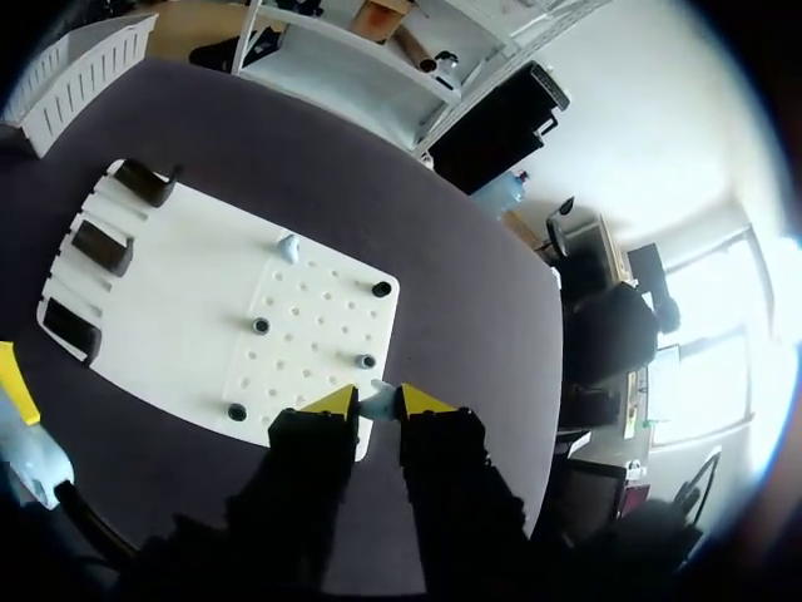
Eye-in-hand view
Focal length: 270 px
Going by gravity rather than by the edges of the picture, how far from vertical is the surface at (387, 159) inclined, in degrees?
90
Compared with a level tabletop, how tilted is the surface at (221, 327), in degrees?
0
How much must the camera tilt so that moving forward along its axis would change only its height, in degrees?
37
